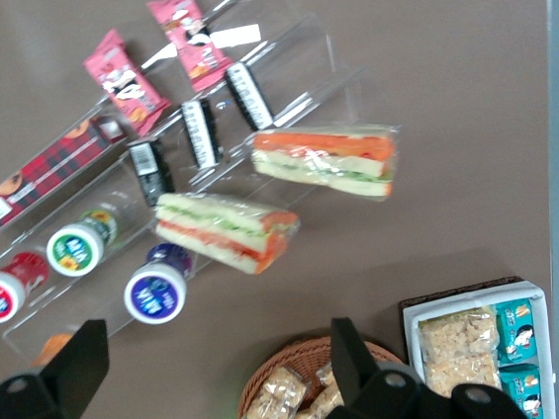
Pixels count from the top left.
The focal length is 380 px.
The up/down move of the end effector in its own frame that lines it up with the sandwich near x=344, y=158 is 59 mm up.
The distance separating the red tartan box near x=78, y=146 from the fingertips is 356 mm.
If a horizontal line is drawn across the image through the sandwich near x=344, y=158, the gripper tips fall below it.
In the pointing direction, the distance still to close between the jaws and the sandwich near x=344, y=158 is 182 mm.
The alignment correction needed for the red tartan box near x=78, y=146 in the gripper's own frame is 187 mm left and 68 mm up.
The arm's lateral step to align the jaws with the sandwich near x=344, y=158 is 93 mm right.
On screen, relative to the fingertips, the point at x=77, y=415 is lower.
